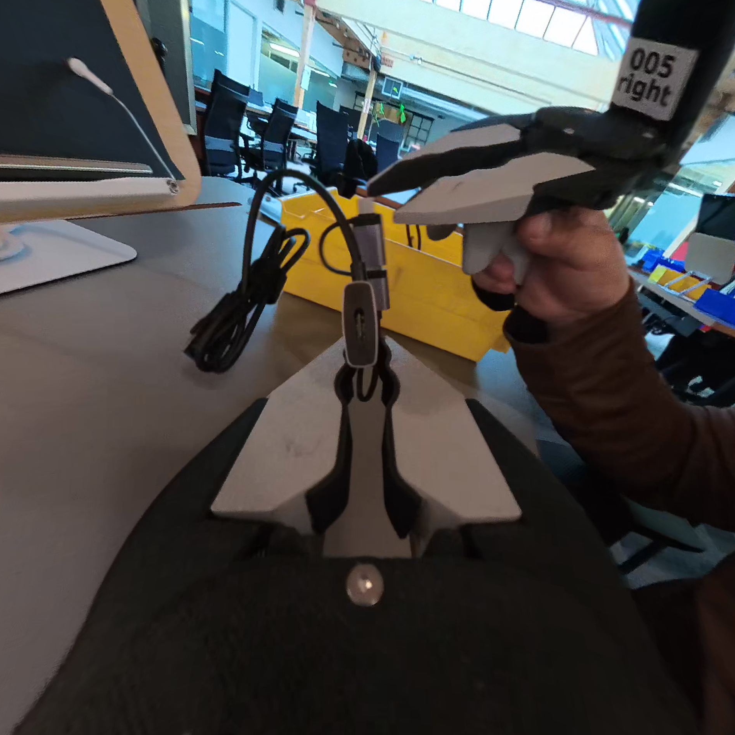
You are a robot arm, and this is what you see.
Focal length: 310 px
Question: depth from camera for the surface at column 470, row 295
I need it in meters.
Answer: 0.331 meters.

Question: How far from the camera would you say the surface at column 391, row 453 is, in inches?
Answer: 3.0 inches.

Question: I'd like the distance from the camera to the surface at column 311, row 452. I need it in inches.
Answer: 3.0 inches.

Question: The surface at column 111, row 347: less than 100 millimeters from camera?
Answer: No.

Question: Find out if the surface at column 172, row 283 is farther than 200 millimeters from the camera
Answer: Yes.

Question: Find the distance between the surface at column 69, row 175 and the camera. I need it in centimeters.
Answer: 22.9 centimeters.

